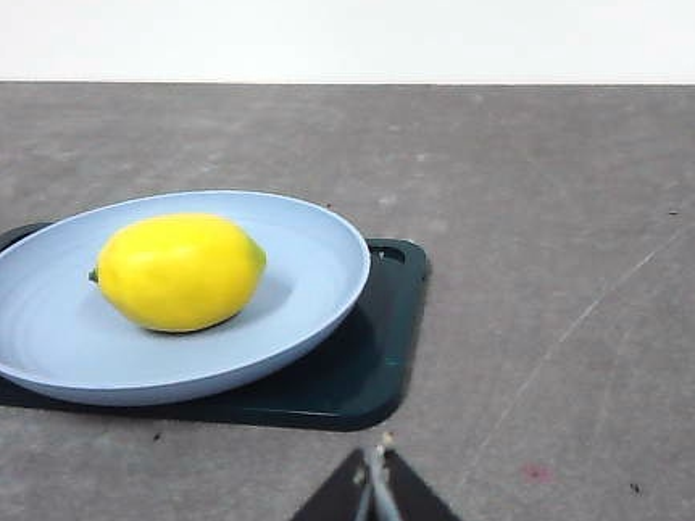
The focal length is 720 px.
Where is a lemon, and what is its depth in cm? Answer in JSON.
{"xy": [174, 271], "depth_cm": 32.9}
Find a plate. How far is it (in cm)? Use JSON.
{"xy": [31, 316], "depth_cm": 36.9}
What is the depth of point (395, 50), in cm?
71.7
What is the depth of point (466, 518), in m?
0.27
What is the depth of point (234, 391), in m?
0.33
